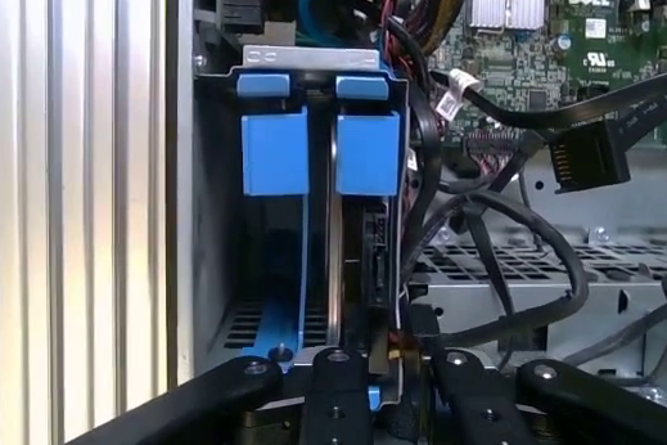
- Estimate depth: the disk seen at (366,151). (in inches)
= 6.5
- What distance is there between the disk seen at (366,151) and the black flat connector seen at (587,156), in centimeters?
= 7.2
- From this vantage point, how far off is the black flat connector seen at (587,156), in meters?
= 0.109
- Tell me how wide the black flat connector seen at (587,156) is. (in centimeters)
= 1.5
